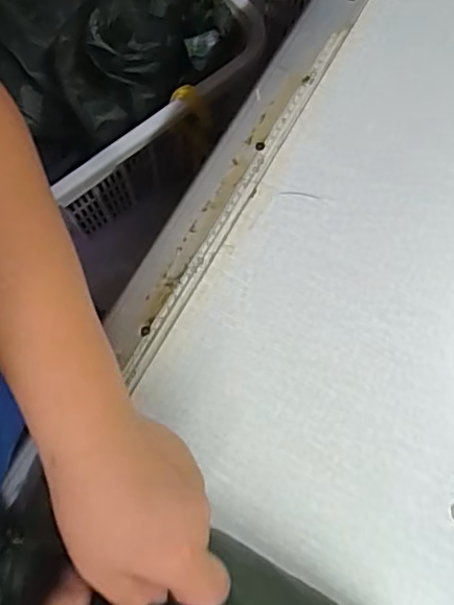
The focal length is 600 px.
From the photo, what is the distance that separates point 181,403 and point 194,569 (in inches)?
5.48

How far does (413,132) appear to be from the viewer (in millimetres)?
512

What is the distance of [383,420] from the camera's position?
464 millimetres

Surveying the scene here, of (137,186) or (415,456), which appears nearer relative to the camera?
(415,456)

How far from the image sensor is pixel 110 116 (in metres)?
1.116

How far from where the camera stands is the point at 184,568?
13.33 inches

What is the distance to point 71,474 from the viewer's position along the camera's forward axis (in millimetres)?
328

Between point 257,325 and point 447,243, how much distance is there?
0.554ft

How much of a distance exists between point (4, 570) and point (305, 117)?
0.395m

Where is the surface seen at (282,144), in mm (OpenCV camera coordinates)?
(49, -138, 507)

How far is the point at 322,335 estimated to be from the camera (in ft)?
1.562

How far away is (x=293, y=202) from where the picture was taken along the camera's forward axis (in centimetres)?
49.8

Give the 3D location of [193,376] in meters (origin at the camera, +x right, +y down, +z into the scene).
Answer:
(-0.025, 0.050, 0.469)

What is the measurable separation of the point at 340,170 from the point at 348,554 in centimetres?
28.3

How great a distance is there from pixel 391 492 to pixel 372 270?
0.517ft

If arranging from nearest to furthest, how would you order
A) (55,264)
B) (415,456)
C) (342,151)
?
(55,264), (415,456), (342,151)

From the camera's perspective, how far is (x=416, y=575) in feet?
1.463

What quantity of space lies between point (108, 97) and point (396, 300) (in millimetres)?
803

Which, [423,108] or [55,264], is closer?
[55,264]

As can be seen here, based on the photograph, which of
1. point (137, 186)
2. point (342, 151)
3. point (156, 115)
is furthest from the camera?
point (137, 186)

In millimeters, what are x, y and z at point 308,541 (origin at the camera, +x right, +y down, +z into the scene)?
(54, 154, 448)

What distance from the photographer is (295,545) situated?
0.448 metres
